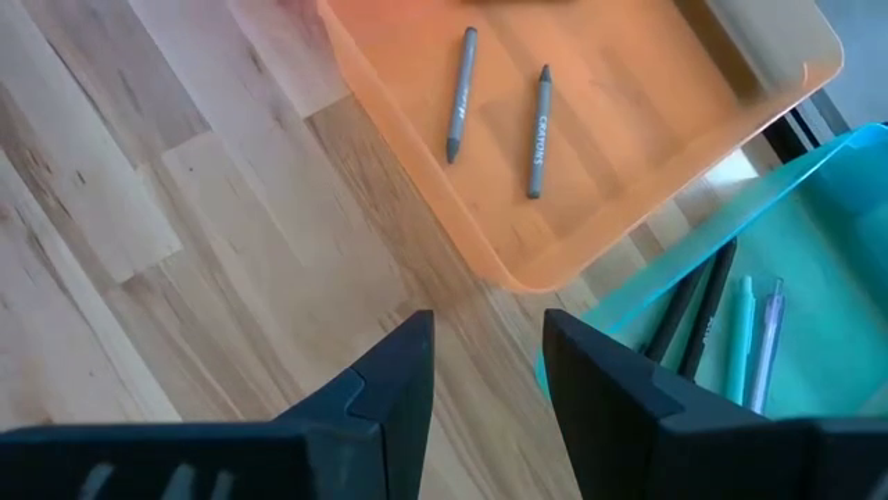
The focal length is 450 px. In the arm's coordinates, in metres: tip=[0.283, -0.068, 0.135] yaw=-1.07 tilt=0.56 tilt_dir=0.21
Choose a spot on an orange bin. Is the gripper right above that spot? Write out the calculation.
Orange bin: at (680, 74)
Spot straight below the gripper: (424, 329)
Offset right in the picture ≈ 0.181 m
Offset up in the picture ≈ 0.180 m
Picture right, in the arm's axes = (cos(yaw), sin(yaw)) = (cos(-1.07), sin(-1.07)) = (0.480, -0.877)
Picture up, in the arm's axes = (-sin(yaw), cos(yaw)) = (0.877, 0.480)
Move = offset right × picture right + offset up × picture up = 0.181 × (0.480, -0.877) + 0.180 × (0.877, 0.480) = (0.245, -0.072) m
New position = tip + move = (0.283, -0.068) + (0.245, -0.072) = (0.528, -0.140) m
Length of the move = √(0.245² + (-0.072)²) = 0.255 m
Lined up (within 0.02 m)? 0.255 ≥ 0.02, so no
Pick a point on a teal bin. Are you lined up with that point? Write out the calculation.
Teal bin: at (806, 220)
Spot straight below the gripper: (424, 329)
Offset right in the picture ≈ 0.278 m
Offset up in the picture ≈ 0.079 m
Picture right, in the arm's axes = (cos(yaw), sin(yaw)) = (cos(-1.07), sin(-1.07)) = (0.480, -0.877)
Picture up, in the arm's axes = (-sin(yaw), cos(yaw)) = (0.877, 0.480)
Move = offset right × picture right + offset up × picture up = 0.278 × (0.480, -0.877) + 0.079 × (0.877, 0.480) = (0.203, -0.206) m
New position = tip + move = (0.283, -0.068) + (0.203, -0.206) = (0.486, -0.274) m
Length of the move = √(0.203² + (-0.206)²) = 0.289 m
Lined up (within 0.02 m)? 0.289 ≥ 0.02, so no
